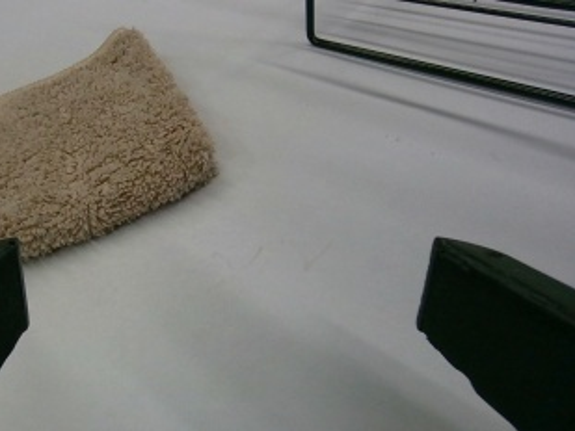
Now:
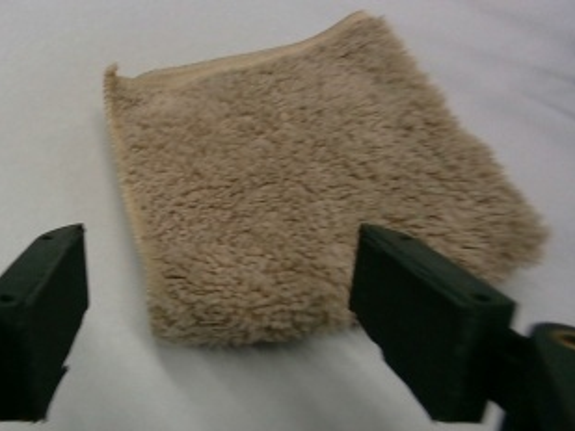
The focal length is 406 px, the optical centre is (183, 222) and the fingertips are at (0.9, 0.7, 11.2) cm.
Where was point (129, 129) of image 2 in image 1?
out of view
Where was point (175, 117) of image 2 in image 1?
out of view
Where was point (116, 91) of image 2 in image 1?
out of view
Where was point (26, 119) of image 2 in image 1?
out of view
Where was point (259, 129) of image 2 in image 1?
[40, 121]
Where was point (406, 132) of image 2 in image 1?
[141, 100]
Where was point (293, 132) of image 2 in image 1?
[63, 118]
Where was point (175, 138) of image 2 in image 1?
out of view
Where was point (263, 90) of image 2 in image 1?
[52, 95]
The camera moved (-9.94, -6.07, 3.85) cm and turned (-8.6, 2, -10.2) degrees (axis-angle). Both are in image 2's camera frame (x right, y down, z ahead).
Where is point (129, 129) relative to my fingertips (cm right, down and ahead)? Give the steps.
In image 1: out of view, so can't triangulate
Depth ≈ 16.8 cm
Right of the camera = (x - centre x) · depth / focal length = (129 - 183) · 16.8 / 406 = -2.2 cm
Down from the camera = (y - centre y) · depth / focal length = (129 - 222) · 16.8 / 406 = -3.8 cm
From the fingertips = (right, down, depth) - fingertips = (-2.2, -3.8, 16.8) - (0.9, 0.7, 11.2) = (-3.1, -4.5, 5.6) cm
Would closing now pinch that exact spot? no
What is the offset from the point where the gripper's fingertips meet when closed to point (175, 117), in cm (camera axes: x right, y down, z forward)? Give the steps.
In image 1: out of view, so can't triangulate
Depth ≈ 16.8 cm
Right of the camera = (x - centre x) · depth / focal length = (175 - 183) · 16.8 / 406 = -0.3 cm
Down from the camera = (y - centre y) · depth / focal length = (117 - 222) · 16.8 / 406 = -4.3 cm
From the fingertips = (right, down, depth) - fingertips = (-0.3, -4.3, 16.8) - (0.9, 0.7, 11.2) = (-1.2, -5.0, 5.6) cm
Would closing now pinch that exact spot? no
